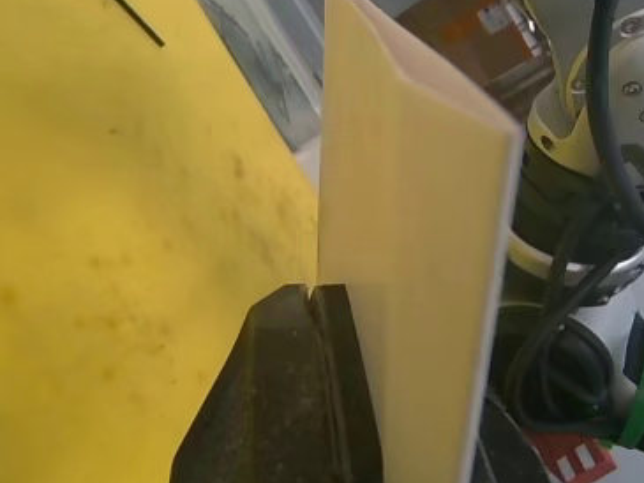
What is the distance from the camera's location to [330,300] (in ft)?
0.259

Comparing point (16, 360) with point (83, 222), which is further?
point (83, 222)

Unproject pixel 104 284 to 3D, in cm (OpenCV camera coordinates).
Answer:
(-8.0, 1.7, 25.4)

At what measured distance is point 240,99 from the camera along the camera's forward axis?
1.562 feet

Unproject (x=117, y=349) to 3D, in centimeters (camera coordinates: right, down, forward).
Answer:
(-7.3, 3.9, 24.3)

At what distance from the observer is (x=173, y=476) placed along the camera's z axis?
0.063m

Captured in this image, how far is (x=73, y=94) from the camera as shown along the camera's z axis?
29.9 centimetres

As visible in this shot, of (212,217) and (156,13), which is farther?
(156,13)

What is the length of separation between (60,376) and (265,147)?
0.916 feet

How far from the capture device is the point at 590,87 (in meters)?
0.218

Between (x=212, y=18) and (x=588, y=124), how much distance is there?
34.9cm

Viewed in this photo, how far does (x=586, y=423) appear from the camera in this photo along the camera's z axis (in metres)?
0.329

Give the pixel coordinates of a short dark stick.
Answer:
(133, 11)

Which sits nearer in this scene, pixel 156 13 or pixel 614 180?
pixel 614 180

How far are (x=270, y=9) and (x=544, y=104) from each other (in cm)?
44.5

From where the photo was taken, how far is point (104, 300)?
9.83 inches

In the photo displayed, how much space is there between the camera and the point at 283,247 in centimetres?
41.1
